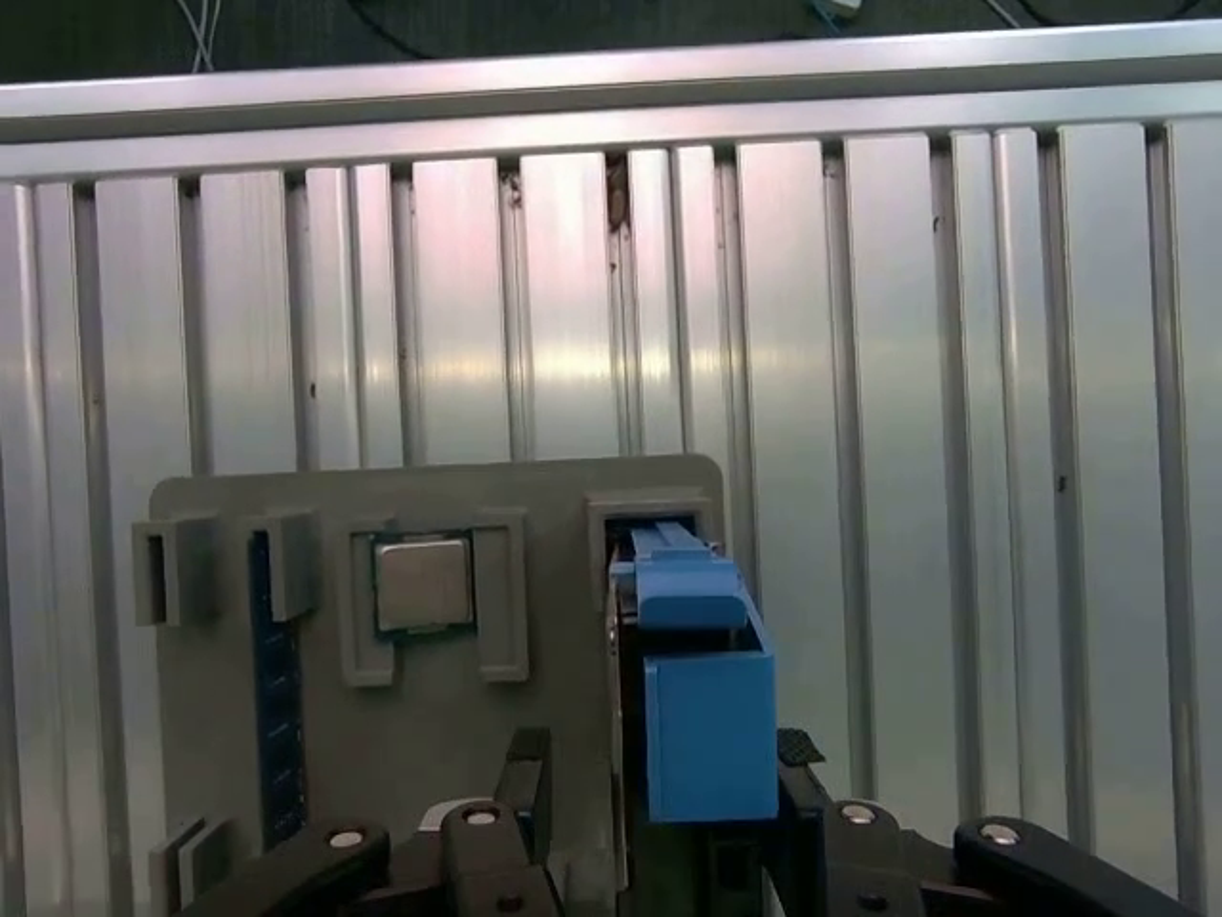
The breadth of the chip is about 32 mm.
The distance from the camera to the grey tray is 273 mm.
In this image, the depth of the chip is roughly 262 mm.
